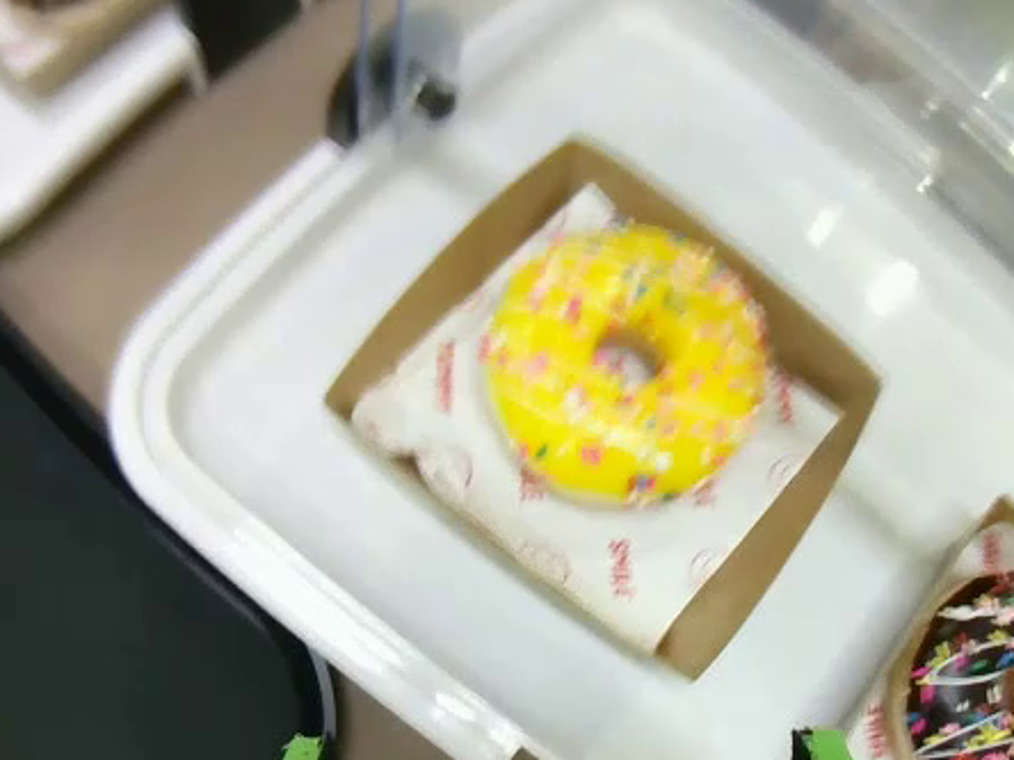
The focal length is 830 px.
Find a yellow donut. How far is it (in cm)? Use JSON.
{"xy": [610, 439], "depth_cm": 25.1}
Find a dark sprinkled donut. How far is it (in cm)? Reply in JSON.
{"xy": [1008, 678], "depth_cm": 26.8}
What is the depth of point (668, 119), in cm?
32.3
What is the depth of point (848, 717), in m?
0.292
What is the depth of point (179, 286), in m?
0.243
